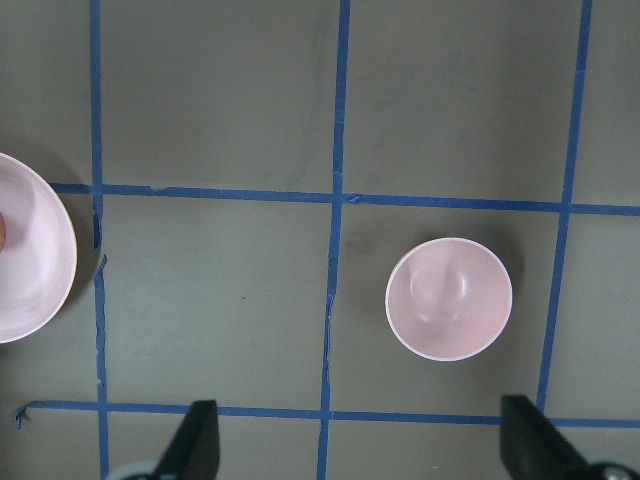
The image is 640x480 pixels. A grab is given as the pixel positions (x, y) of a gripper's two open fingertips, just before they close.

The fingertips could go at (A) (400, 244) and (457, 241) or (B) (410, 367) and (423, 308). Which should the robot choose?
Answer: B

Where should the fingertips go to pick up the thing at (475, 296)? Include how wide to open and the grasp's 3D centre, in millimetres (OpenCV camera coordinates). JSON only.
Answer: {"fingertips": [[443, 320], [445, 368]], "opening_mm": 52, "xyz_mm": [128, 107, 480]}

